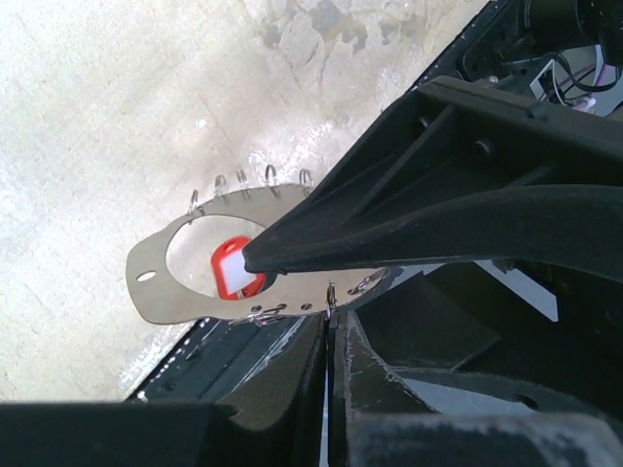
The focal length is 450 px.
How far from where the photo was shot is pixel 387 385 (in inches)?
3.37

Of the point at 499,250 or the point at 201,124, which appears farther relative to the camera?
the point at 201,124

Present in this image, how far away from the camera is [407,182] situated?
0.438 feet

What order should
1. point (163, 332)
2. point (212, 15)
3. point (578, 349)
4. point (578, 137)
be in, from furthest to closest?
point (163, 332)
point (212, 15)
point (578, 349)
point (578, 137)

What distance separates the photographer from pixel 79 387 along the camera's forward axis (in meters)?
0.341

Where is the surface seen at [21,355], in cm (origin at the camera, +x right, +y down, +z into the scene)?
(-19.4, 8.2, 32.2)

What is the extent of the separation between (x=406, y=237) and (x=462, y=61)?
324mm

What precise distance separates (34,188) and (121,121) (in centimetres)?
6.8

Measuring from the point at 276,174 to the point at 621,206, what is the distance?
292 mm

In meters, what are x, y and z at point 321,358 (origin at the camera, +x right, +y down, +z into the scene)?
(0.003, 0.030, 0.107)

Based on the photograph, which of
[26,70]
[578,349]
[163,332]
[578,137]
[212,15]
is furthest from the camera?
[163,332]

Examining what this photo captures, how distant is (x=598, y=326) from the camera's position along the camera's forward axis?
0.402 ft

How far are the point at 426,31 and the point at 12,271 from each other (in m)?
0.352

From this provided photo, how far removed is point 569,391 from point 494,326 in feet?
0.101

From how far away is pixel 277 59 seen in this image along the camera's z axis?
1.099 ft

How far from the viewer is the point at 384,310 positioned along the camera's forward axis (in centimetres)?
16.9

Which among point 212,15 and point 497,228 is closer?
point 497,228

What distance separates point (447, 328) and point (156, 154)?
0.799 feet

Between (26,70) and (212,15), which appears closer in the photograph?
(26,70)

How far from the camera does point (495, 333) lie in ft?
0.475

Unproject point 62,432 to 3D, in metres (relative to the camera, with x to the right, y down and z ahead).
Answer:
(-0.018, 0.014, 0.034)

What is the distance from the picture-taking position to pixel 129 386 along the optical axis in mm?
354

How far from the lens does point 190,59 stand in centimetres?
31.5
